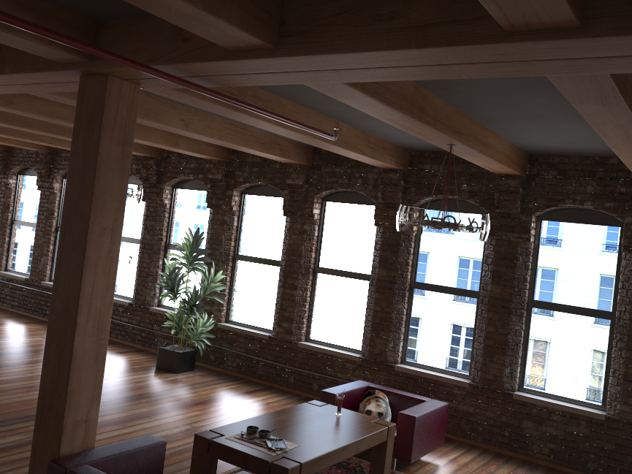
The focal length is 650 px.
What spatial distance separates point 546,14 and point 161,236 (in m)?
8.91

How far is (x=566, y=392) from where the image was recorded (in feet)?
23.8

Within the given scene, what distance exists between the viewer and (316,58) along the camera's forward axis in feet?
10.6

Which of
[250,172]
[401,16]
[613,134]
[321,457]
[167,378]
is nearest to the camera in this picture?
[401,16]

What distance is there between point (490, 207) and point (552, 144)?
123cm

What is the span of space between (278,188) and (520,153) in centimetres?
351

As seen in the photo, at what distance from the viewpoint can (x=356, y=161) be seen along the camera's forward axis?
28.3 ft

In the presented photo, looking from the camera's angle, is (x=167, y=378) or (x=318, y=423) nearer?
(x=318, y=423)

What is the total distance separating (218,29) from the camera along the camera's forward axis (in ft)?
10.1

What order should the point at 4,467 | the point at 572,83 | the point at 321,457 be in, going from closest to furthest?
the point at 572,83, the point at 321,457, the point at 4,467

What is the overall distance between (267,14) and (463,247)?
17.6ft

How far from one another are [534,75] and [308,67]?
114 centimetres

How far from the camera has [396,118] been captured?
15.7ft

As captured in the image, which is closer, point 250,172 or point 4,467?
point 4,467

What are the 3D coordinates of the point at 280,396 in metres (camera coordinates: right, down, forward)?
(-0.47, 2.11, 8.63)

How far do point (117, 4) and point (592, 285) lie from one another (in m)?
5.78

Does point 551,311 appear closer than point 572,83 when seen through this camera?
No

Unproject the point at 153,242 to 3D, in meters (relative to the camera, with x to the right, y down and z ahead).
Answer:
(-2.67, 0.08, 10.61)

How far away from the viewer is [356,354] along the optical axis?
28.1ft

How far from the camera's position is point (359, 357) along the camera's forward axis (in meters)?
8.46

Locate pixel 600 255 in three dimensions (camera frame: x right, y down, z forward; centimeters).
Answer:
(311, 20, 717)

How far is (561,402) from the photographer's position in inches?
285

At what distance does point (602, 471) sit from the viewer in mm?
6876
